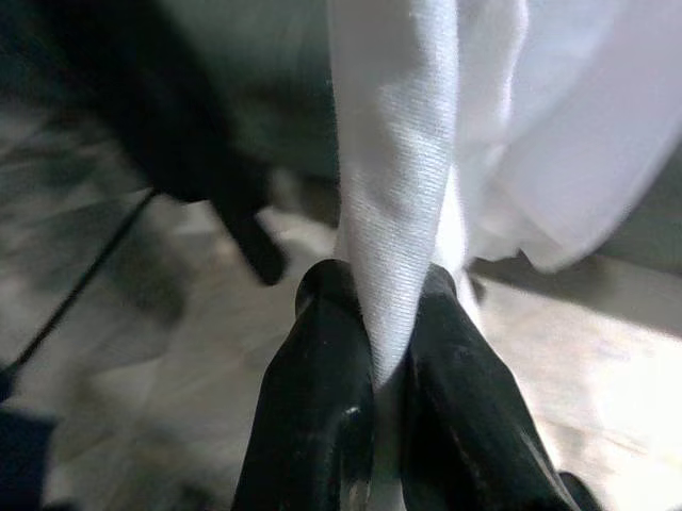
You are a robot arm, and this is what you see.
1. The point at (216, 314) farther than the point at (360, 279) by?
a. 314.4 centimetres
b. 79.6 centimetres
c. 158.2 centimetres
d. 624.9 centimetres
b
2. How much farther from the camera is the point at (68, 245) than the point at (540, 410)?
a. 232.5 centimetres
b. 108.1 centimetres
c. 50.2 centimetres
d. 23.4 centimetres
d
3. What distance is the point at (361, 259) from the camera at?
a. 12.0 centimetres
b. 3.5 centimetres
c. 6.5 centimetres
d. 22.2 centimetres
c
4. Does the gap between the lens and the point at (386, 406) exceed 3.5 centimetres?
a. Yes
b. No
a
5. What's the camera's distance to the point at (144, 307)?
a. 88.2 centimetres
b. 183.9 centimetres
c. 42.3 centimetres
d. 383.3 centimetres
a
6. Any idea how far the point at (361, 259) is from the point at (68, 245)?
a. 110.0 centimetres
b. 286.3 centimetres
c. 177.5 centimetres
a
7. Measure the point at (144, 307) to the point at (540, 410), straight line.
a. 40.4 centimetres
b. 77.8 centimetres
b
